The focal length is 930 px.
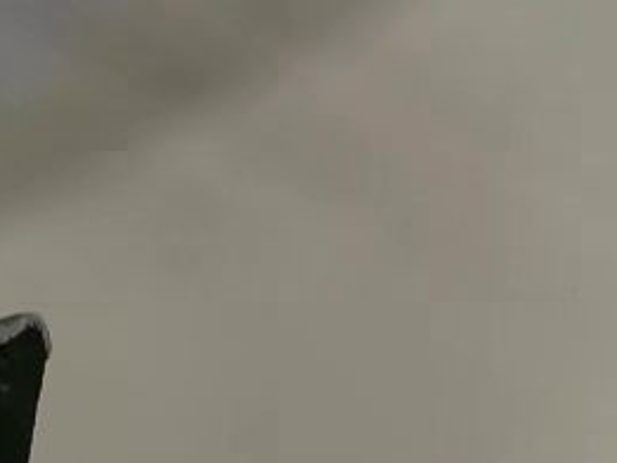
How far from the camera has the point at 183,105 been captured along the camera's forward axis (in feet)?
0.991

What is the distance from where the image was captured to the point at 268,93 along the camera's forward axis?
0.307m

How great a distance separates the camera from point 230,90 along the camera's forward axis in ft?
1.008

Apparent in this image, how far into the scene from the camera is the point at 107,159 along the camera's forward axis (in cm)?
28.6

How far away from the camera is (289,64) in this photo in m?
0.316
